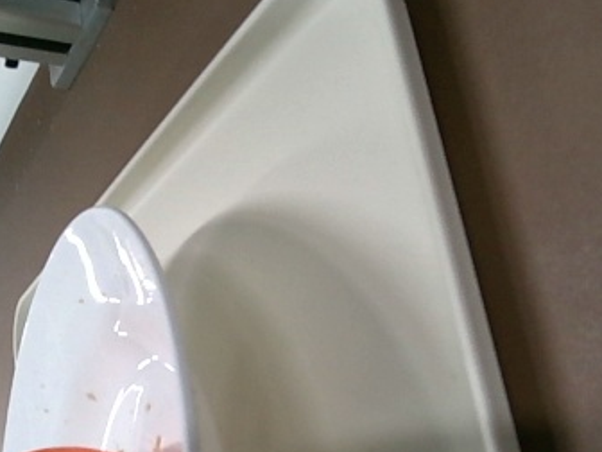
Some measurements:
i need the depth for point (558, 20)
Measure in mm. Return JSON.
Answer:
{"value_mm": 151}
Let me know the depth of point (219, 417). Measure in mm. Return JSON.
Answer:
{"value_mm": 249}
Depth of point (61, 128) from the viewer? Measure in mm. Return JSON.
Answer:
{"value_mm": 411}
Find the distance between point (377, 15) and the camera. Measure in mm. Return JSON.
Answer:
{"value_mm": 184}
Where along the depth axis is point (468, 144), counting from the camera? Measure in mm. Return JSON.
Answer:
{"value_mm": 167}
